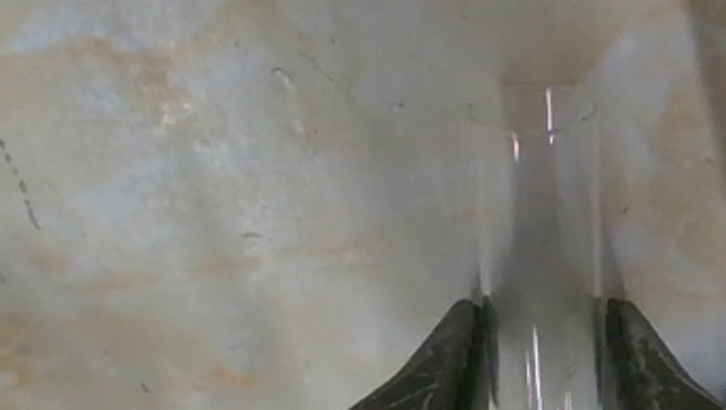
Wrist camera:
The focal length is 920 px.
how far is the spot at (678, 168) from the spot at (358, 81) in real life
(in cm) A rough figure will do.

Straight line: 5 cm.

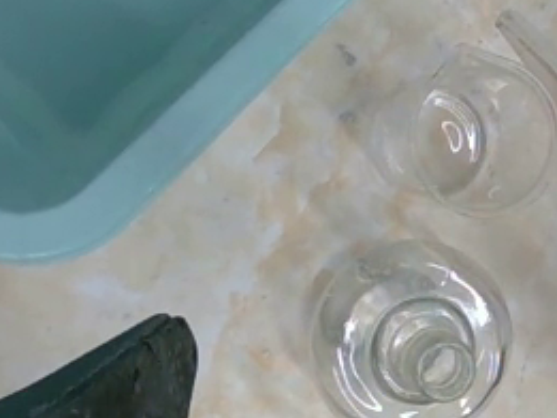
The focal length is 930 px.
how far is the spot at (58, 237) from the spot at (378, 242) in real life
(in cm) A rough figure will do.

Straight line: 18 cm.

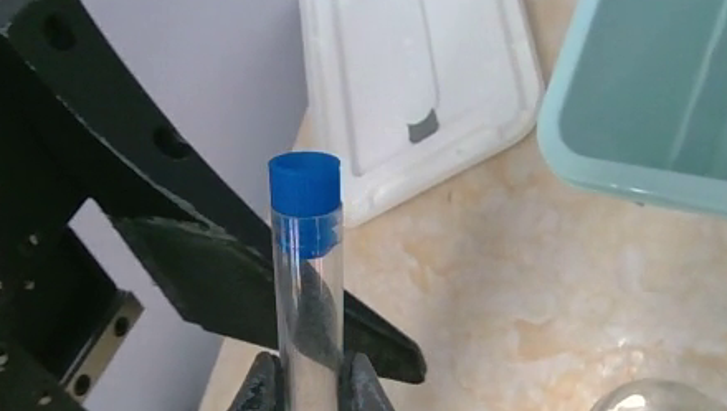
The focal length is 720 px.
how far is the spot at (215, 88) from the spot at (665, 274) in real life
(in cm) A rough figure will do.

Straight line: 45 cm.

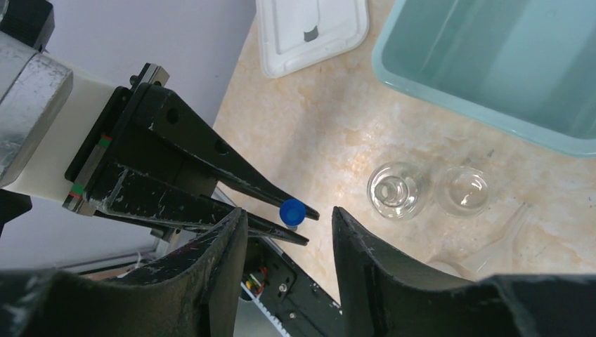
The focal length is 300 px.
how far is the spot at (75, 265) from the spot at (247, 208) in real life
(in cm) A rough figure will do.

Straight line: 43 cm.

